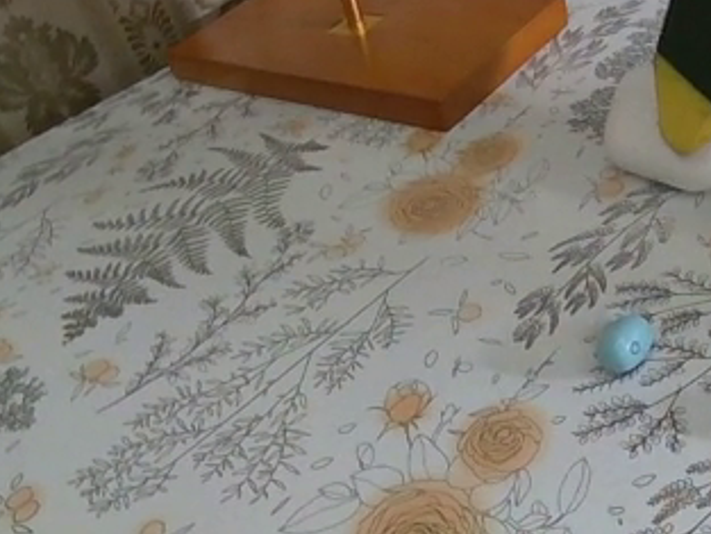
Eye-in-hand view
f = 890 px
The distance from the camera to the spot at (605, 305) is 12 in.
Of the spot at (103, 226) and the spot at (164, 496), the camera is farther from the spot at (103, 226).
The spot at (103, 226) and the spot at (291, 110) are 5 in apart.
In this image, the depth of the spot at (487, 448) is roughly 11 in.
